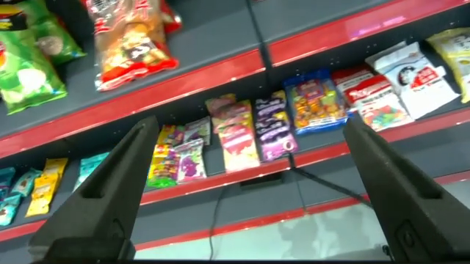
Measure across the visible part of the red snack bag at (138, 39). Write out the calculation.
True size ≈ 14.0 cm
Opposite edges: (95, 45), (164, 36)
Size in pixels = sqrt((164 - 95)^2 + (45 - 36)^2) = 70 px
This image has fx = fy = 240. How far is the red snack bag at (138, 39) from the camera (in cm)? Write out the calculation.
Distance = focal length * true size / size in pixels = 240 * 14.0 / 70 = 48.0 cm
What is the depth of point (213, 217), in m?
1.120
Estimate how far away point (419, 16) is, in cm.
38.3
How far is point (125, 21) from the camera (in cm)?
45.4
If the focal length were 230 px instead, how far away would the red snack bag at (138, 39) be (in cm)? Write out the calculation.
Distance = focal length * true size / size in pixels = 230 * 14.0 / 70 = 46.0 cm
